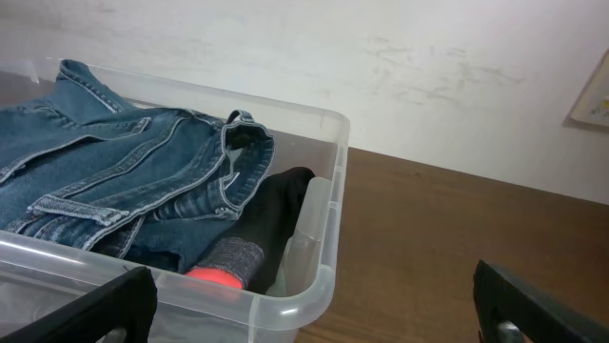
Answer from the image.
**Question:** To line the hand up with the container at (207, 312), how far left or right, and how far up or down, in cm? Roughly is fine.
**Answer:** 4 cm left, then 4 cm down.

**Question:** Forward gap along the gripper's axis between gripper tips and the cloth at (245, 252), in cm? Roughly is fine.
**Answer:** About 10 cm.

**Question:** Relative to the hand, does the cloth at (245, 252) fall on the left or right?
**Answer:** Left.

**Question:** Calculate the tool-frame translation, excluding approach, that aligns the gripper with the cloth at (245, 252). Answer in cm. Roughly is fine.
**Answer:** 4 cm left, then 7 cm down.

